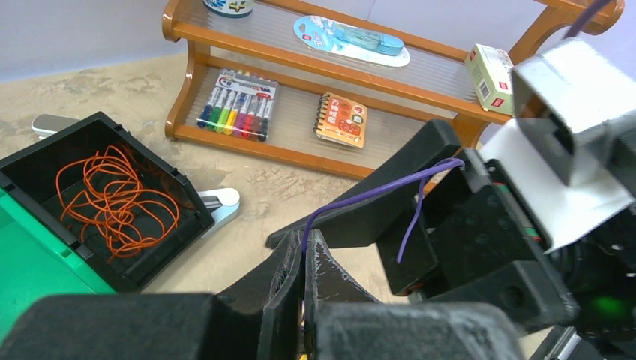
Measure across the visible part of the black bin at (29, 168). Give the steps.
Physical span ≈ 18.3 cm
Edge pixels: (45, 139), (175, 256)
Apparent span = √((175 - 45)² + (256 - 139)²) = 175 px
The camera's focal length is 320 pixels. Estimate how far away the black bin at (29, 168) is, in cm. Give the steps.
Depth = focal length · physical span / apparent span = 320 · 18.3 / 175 = 33.5 cm
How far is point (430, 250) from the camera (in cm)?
17.4
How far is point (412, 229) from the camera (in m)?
0.190
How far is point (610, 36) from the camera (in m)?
0.486
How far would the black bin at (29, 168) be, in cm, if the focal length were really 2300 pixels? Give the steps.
Depth = focal length · physical span / apparent span = 2300 · 18.3 / 175 = 240.5 cm
